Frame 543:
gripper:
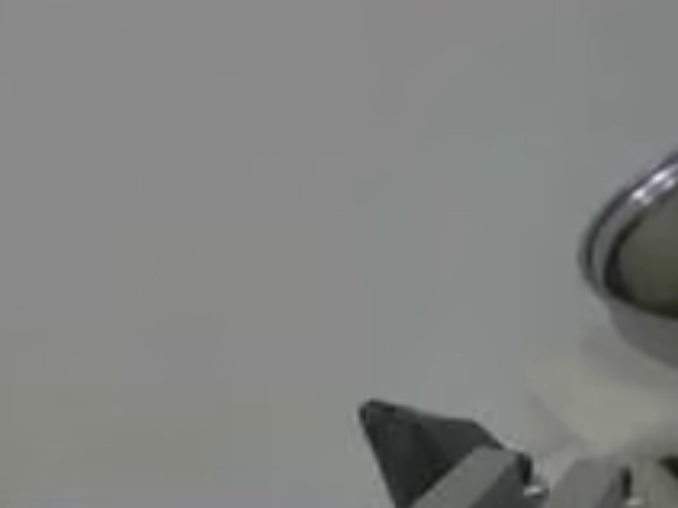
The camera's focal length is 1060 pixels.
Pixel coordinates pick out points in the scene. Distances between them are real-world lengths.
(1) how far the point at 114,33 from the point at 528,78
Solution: 0.271 m.
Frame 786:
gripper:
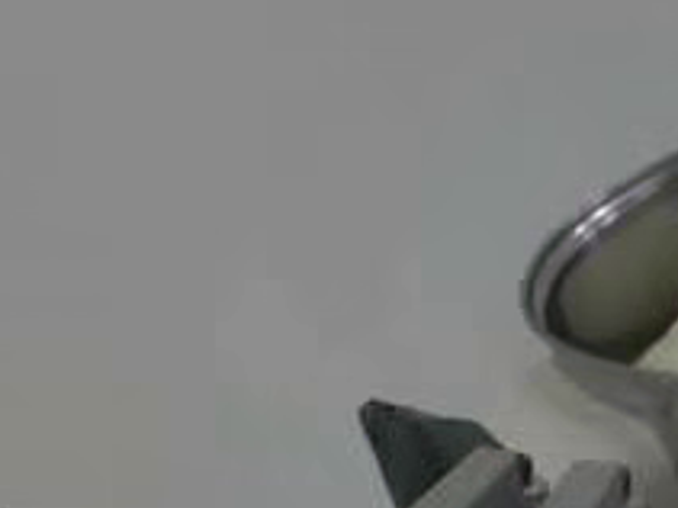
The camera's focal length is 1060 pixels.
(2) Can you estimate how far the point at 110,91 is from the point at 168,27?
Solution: 0.057 m.
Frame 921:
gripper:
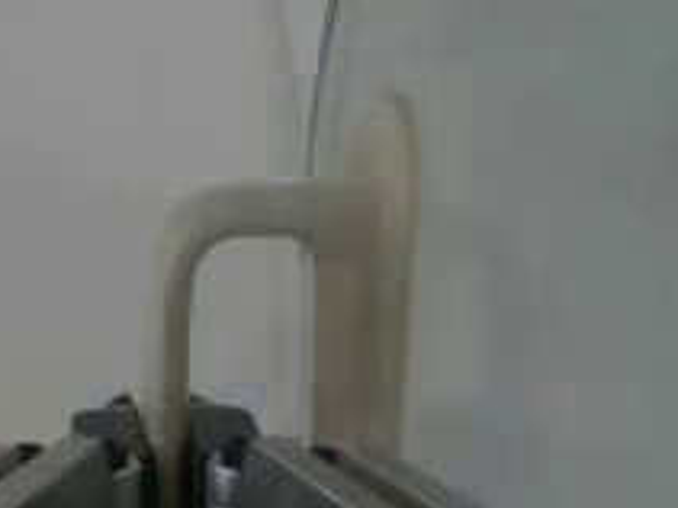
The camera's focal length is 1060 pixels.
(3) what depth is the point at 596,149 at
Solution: 0.346 m.
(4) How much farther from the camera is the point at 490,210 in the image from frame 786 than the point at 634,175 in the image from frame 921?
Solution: 0.400 m.
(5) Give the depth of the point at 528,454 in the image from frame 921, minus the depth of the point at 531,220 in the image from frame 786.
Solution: -0.316 m.
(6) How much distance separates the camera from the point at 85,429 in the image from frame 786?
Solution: 0.724 m.
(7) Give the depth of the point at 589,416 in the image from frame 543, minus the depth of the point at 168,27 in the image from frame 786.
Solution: -0.264 m.
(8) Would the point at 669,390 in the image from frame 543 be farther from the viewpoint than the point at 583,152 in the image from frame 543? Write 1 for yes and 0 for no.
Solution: 0
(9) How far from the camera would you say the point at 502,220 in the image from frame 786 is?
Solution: 0.735 m.
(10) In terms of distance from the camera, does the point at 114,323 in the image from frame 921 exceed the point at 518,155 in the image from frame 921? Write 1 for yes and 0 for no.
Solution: 1
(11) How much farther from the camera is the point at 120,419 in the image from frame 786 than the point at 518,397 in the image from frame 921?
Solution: 0.307 m.
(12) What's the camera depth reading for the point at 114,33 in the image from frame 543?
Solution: 0.677 m.
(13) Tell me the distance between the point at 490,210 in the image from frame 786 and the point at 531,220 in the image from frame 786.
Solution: 0.029 m.
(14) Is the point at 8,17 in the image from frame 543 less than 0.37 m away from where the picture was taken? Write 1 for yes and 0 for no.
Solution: 0
